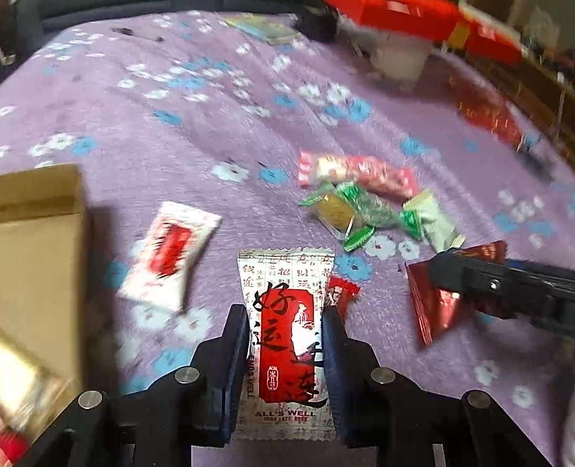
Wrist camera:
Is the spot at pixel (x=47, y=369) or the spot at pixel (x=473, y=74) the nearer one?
spot at pixel (x=47, y=369)
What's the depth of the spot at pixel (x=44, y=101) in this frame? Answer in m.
0.264
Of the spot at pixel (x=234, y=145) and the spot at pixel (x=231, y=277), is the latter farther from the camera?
No
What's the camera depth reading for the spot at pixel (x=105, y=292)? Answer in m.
0.162
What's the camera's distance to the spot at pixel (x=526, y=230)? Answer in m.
0.270
